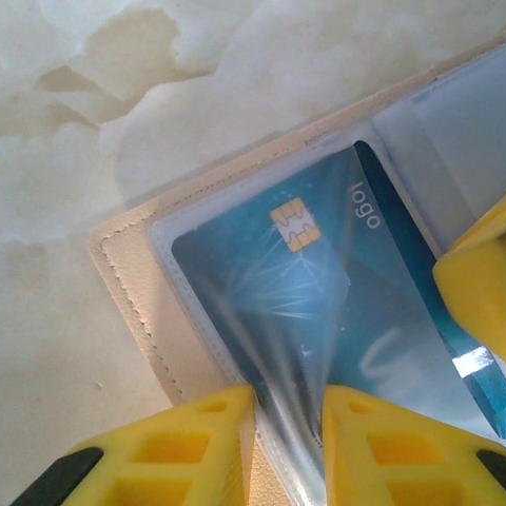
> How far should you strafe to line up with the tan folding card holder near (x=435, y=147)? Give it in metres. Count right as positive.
0.040
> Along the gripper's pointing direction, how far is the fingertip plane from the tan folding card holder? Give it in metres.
0.047
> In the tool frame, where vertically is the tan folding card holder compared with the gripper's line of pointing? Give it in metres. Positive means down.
-0.049
